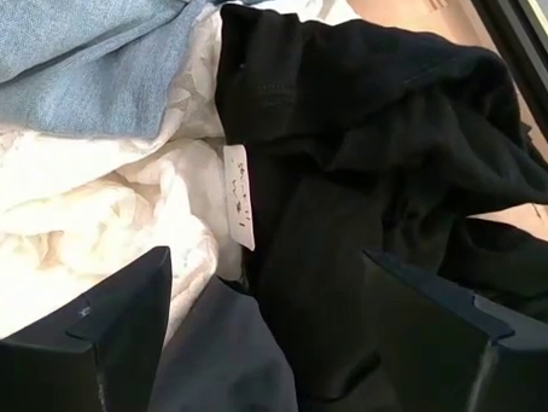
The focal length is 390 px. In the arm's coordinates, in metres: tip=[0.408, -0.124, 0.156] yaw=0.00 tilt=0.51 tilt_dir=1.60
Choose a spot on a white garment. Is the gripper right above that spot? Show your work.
White garment: pixel (88, 201)
Where the gripper would land: (259, 258)
Gap right in the image ≈ -0.090 m
Gap up in the image ≈ 0.029 m
Image right, in the arm's axes = (cos(yaw), sin(yaw)) = (cos(0.00), sin(0.00)) = (1.000, 0.000)
Image up, in the arm's axes = (-sin(yaw), cos(yaw)) = (0.000, 1.000)
Move = gap right × image right + gap up × image up = -0.090 × (1.000, 0.000) + 0.029 × (0.000, 1.000) = (-0.090, 0.029) m
Goal = tip + move = (0.408, -0.124) + (-0.090, 0.029) = (0.318, -0.095) m
Distance to move = √((-0.090)² + 0.029²) = 0.095 m
Lined up (within 0.02 m)? 0.095 ≥ 0.02, so no
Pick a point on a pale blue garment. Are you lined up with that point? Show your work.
Pale blue garment: pixel (48, 51)
Where the gripper would land: (259, 258)
Gap right in the image ≈ -0.094 m
Gap up in the image ≈ 0.090 m
Image right, in the arm's axes = (cos(yaw), sin(yaw)) = (cos(0.00), sin(0.00)) = (1.000, 0.000)
Image up, in the arm's axes = (-sin(yaw), cos(yaw)) = (0.000, 1.000)
Move = gap right × image right + gap up × image up = -0.094 × (1.000, 0.000) + 0.090 × (0.000, 1.000) = (-0.094, 0.090) m
Goal = tip + move = (0.408, -0.124) + (-0.094, 0.090) = (0.314, -0.034) m
Distance to move = √((-0.094)² + 0.090²) = 0.130 m
Lined up (within 0.02 m)? 0.130 ≥ 0.02, so no
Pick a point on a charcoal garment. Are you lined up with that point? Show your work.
Charcoal garment: pixel (369, 109)
Where the gripper would land: (259, 258)
Gap right in the image ≈ 0.051 m
Gap up in the image ≈ 0.068 m
Image right, in the arm's axes = (cos(yaw), sin(yaw)) = (cos(0.00), sin(0.00)) = (1.000, 0.000)
Image up, in the arm's axes = (-sin(yaw), cos(yaw)) = (0.000, 1.000)
Move = gap right × image right + gap up × image up = 0.051 × (1.000, 0.000) + 0.068 × (0.000, 1.000) = (0.051, 0.068) m
Goal = tip + move = (0.408, -0.124) + (0.051, 0.068) = (0.459, -0.056) m
Distance to move = √(0.051² + 0.068²) = 0.085 m
Lined up (within 0.02 m)? 0.085 ≥ 0.02, so no
